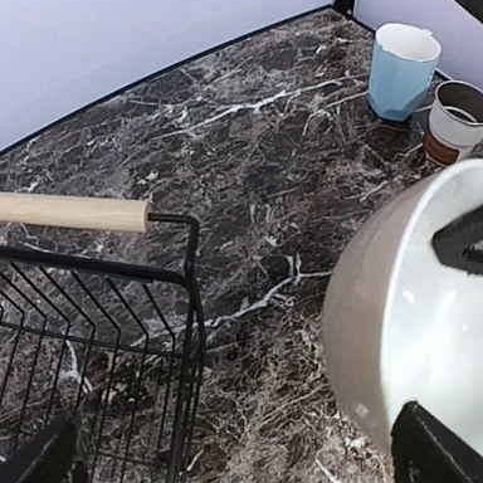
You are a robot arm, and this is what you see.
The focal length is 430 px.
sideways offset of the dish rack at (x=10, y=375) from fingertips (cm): 22.3 to the left
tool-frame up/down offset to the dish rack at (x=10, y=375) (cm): 21.8 down
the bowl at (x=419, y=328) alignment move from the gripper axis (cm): 7.9 to the right and 3.3 down
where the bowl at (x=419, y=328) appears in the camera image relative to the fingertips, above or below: above
